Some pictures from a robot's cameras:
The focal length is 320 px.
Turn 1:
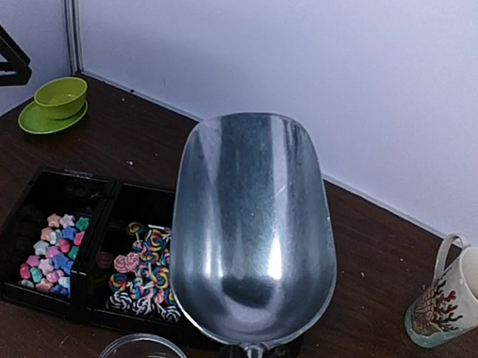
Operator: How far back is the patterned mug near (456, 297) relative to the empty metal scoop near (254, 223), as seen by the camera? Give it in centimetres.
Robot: 15.8 centimetres
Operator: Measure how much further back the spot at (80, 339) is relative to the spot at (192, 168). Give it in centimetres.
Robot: 17.5 centimetres
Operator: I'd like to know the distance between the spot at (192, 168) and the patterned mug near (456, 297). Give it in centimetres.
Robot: 33.1 centimetres
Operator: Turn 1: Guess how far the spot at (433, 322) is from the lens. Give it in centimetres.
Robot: 31.8 centimetres
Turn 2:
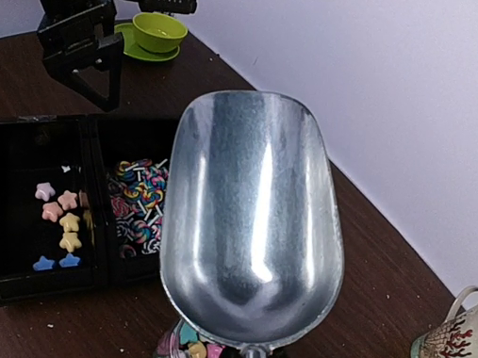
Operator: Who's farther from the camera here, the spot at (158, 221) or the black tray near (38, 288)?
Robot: The spot at (158, 221)
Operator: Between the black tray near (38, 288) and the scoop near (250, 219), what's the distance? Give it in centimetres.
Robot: 23.0 centimetres
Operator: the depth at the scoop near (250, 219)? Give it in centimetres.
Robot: 10.8 centimetres
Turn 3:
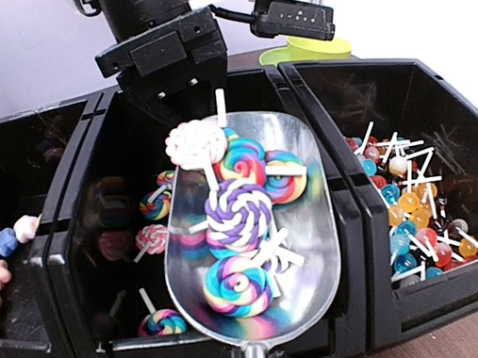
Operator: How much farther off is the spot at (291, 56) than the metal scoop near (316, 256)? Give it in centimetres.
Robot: 39.0 centimetres
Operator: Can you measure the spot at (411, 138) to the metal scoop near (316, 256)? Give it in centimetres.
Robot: 17.5 centimetres
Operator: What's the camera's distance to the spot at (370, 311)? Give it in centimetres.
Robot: 11.4 centimetres
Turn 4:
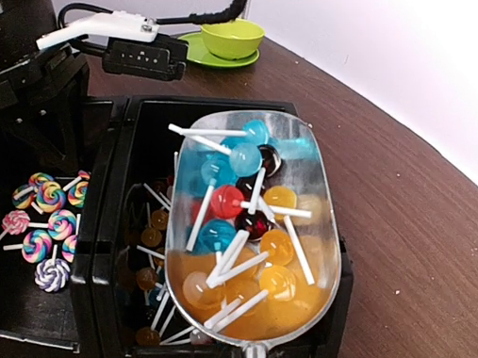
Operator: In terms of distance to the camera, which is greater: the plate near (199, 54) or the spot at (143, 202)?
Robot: The plate near (199, 54)
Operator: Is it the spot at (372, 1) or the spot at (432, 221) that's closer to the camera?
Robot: The spot at (432, 221)
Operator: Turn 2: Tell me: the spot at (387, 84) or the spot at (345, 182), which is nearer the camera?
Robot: The spot at (387, 84)
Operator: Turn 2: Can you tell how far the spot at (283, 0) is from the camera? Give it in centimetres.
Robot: 58.1 centimetres
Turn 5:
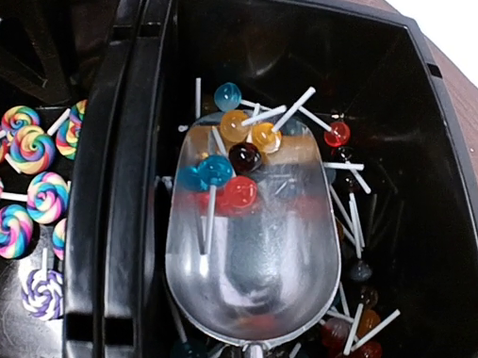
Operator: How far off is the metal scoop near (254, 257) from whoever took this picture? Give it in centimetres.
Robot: 11.2 centimetres
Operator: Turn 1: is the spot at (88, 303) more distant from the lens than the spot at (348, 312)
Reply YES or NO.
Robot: NO
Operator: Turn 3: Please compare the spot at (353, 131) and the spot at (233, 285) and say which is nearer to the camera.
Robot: The spot at (233, 285)
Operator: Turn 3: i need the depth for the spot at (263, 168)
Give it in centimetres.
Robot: 12.6 centimetres
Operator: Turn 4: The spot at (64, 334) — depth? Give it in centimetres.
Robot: 16.4 centimetres
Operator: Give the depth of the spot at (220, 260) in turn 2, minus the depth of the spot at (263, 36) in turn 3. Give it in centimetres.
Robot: -8.9 centimetres
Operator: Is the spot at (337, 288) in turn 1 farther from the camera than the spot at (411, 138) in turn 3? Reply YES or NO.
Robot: YES
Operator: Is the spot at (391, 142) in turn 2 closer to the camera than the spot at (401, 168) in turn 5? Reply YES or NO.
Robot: NO
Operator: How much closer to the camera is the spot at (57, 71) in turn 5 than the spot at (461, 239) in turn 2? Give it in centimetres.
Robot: 38.2 centimetres
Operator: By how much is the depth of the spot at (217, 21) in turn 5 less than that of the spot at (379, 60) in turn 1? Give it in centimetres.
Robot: 30.0 centimetres
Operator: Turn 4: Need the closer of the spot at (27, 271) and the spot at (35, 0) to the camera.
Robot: The spot at (35, 0)
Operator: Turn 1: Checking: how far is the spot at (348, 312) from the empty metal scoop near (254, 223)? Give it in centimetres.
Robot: 33.6 centimetres
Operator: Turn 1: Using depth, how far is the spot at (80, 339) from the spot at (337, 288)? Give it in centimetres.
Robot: 33.8 centimetres
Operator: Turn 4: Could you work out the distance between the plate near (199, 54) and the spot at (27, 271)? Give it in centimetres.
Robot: 44.6 centimetres
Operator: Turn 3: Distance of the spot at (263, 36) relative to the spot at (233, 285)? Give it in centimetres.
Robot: 15.3 centimetres
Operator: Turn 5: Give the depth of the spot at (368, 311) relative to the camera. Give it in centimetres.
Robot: 13.3 centimetres
